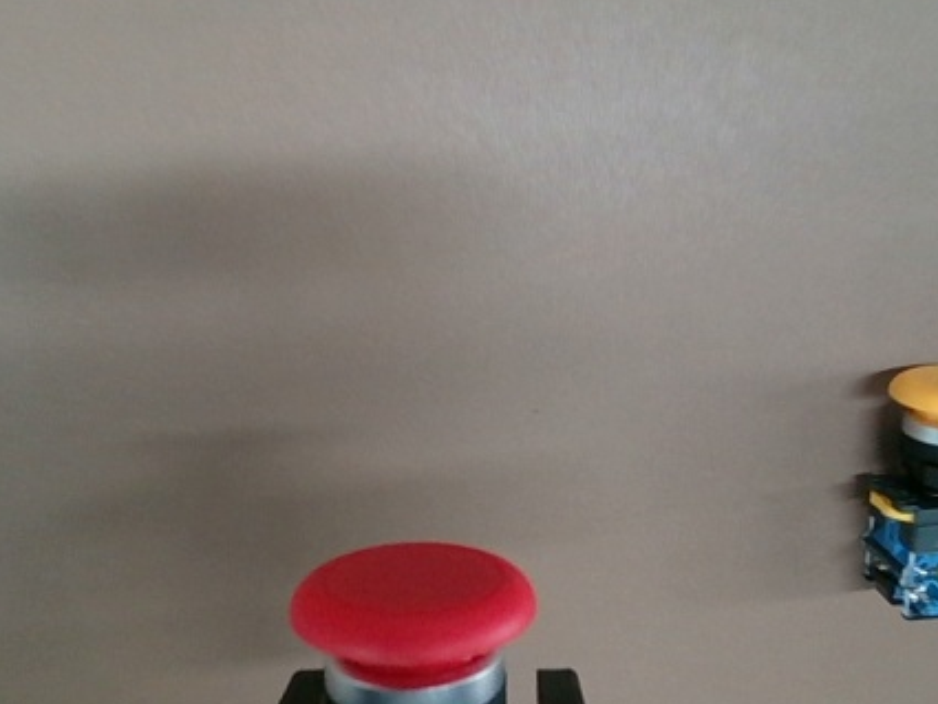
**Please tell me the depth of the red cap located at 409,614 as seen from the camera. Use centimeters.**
approx. 12.8 centimeters

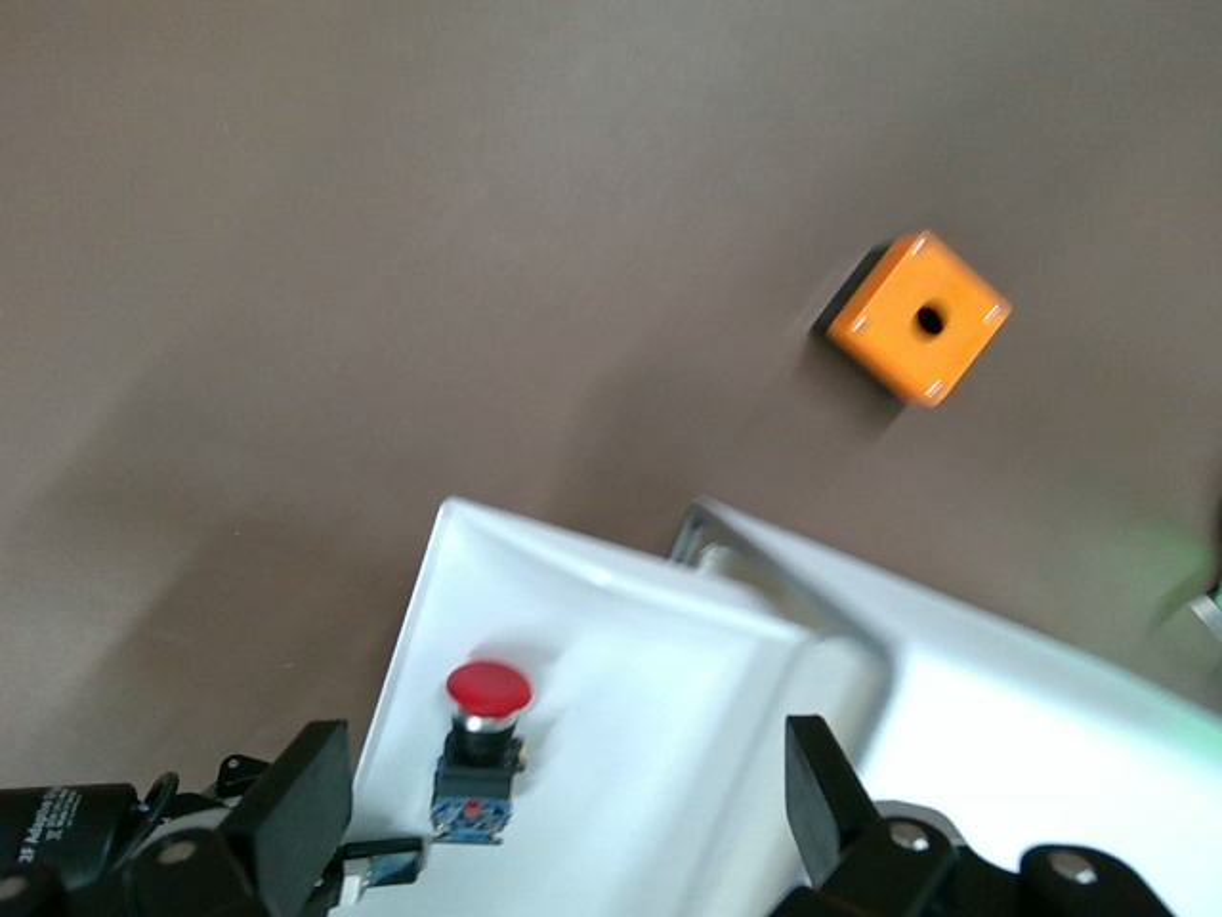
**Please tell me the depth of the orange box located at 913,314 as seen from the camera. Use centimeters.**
approx. 44.5 centimeters

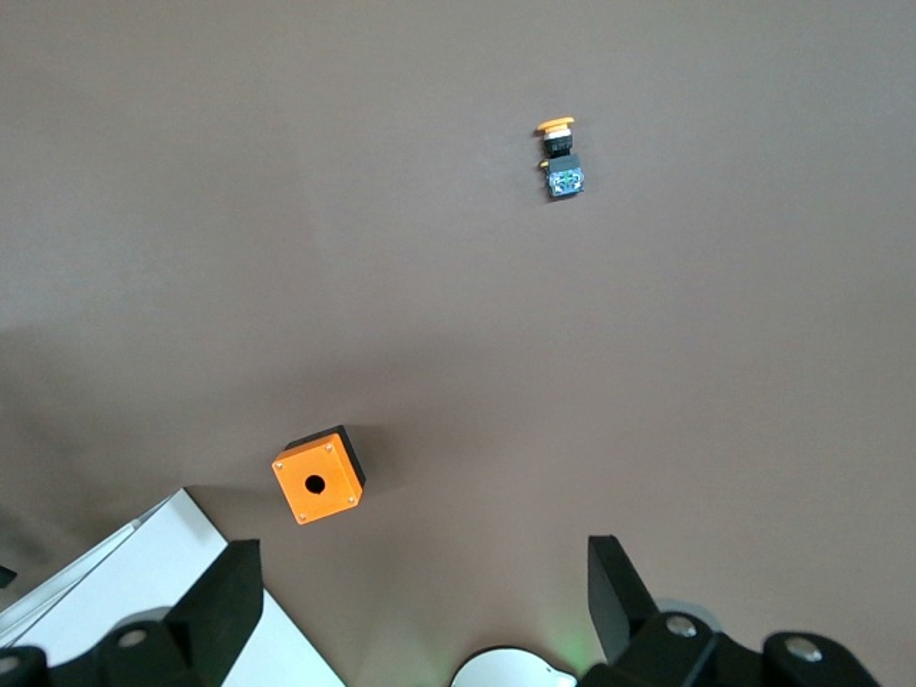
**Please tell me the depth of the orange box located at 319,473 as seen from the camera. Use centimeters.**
approx. 59.8 centimeters

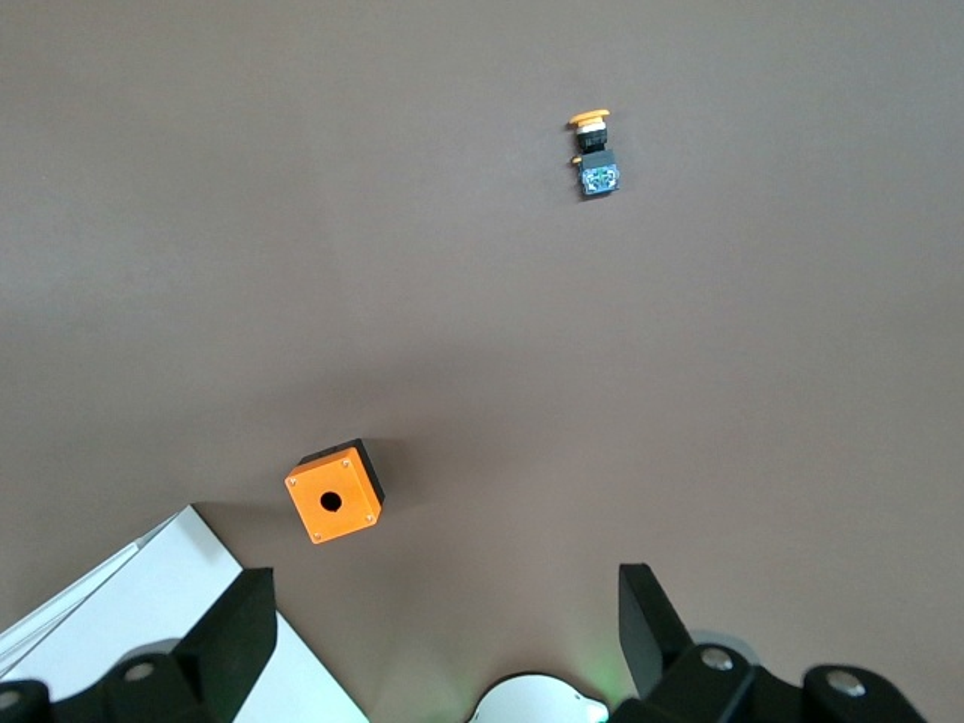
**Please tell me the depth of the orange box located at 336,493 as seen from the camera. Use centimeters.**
approx. 60.3 centimeters

